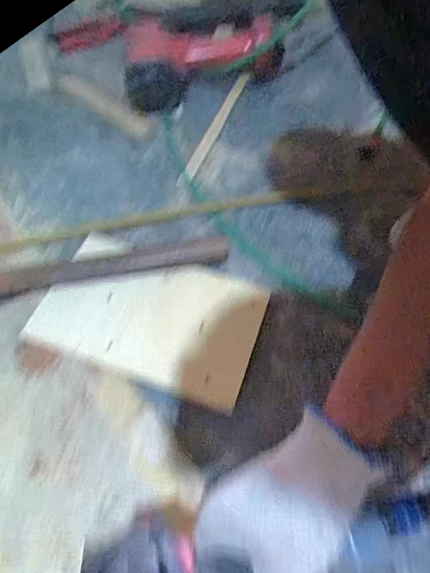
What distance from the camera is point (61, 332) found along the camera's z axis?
469mm

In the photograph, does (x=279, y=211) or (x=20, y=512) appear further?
(x=279, y=211)

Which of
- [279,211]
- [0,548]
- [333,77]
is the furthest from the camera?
[333,77]

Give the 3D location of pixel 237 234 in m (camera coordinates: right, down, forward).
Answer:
(0.032, -0.072, 0.565)

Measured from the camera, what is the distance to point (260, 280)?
537 millimetres

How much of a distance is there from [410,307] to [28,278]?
1.552 feet

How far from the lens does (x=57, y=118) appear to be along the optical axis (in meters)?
0.623

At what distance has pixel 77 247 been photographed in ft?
1.714

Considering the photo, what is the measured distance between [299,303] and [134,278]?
0.698 feet

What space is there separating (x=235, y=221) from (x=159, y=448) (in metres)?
0.314

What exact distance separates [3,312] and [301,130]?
53.6cm

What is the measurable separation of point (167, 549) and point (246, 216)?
1.432 ft

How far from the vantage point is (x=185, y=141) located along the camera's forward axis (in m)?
0.685

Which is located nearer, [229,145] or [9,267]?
[9,267]

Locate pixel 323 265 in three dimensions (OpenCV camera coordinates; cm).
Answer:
(14.6, -2.8, 54.4)

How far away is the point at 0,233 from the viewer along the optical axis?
1.763 ft

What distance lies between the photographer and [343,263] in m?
0.543

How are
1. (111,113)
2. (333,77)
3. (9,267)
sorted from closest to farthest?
1. (9,267)
2. (111,113)
3. (333,77)

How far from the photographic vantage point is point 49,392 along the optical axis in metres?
0.447

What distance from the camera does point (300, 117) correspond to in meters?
0.681

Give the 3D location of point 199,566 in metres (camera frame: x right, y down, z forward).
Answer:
(-0.009, 0.171, 0.246)

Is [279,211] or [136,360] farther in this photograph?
[279,211]

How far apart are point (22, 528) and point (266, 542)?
28.0cm
